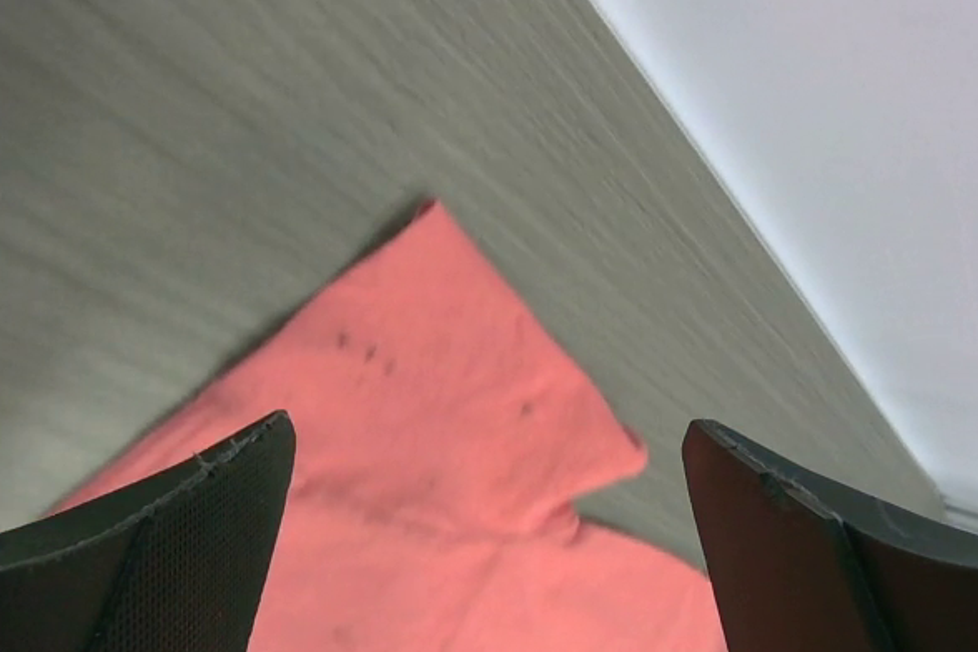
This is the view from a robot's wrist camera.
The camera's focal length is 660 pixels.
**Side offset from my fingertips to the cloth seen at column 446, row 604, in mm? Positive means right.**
-29

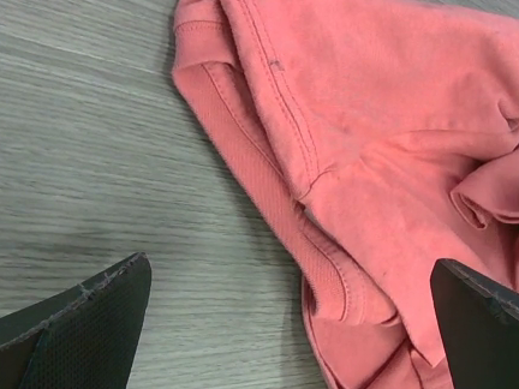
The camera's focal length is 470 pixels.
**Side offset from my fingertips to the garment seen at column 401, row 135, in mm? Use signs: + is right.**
56

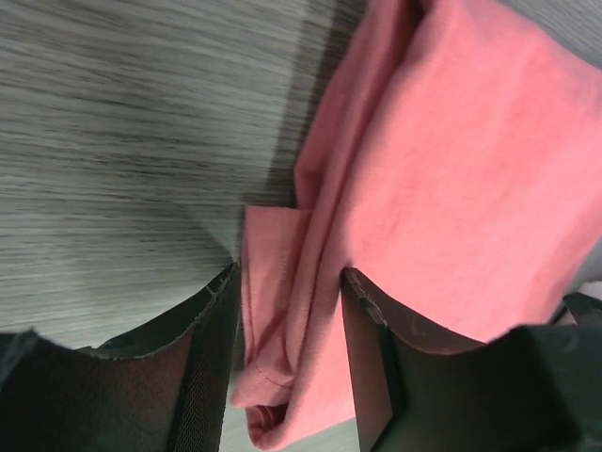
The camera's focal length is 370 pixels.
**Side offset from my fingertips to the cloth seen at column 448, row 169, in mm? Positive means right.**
65

